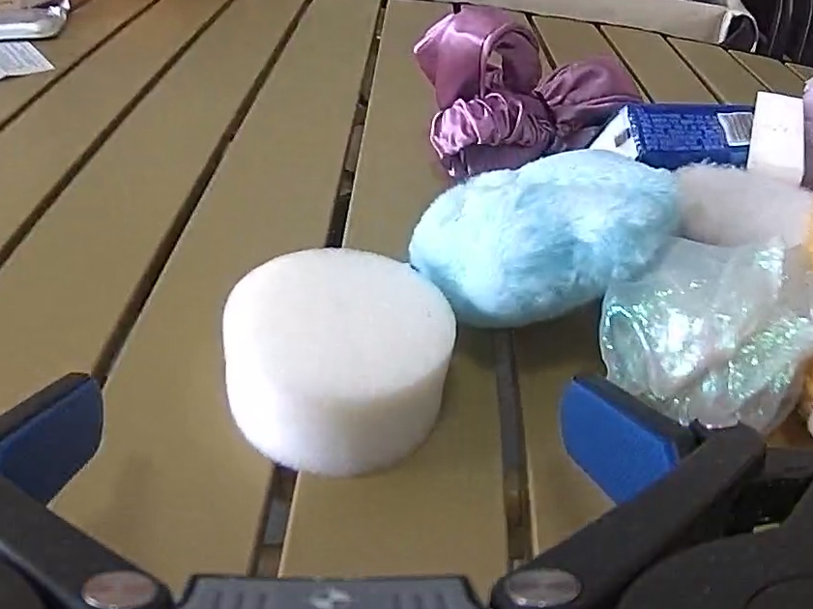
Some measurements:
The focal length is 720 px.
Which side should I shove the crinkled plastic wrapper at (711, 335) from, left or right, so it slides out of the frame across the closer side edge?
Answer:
Left
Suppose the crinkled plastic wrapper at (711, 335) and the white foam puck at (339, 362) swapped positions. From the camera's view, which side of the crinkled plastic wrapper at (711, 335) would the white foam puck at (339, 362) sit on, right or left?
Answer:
Right
